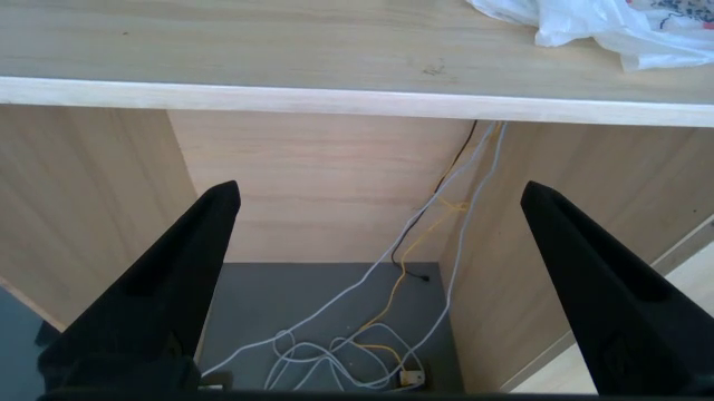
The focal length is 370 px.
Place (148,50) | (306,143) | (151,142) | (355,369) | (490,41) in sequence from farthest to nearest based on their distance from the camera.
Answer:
(355,369)
(306,143)
(151,142)
(490,41)
(148,50)

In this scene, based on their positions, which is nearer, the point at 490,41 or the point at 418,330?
the point at 490,41

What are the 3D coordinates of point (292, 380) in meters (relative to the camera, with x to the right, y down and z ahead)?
(-0.179, 0.496, 1.055)

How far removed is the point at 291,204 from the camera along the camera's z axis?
106.8 cm

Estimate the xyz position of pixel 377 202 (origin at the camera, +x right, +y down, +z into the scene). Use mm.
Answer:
(67, -18, 1076)

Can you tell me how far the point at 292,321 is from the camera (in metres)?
1.160

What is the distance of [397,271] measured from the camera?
127.7 cm

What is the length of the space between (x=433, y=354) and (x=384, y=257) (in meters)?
0.349

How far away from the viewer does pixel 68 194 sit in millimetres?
529

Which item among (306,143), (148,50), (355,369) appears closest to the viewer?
(148,50)

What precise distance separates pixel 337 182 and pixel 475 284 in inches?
18.53

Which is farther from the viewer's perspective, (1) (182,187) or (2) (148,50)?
(1) (182,187)

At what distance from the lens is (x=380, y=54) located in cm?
27.1

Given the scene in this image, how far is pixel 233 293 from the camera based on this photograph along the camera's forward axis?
1214mm

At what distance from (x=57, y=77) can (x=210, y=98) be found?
0.087 metres

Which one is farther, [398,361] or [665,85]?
[398,361]

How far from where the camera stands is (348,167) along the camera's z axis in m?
0.976

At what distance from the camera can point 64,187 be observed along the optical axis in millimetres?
519

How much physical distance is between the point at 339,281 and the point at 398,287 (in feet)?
0.661

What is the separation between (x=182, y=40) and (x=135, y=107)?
2.97 inches

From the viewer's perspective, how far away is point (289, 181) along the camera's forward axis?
1.001 m

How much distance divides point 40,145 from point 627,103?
64.0 centimetres

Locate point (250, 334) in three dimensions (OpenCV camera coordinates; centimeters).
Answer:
(-32.3, 39.1, 113.1)
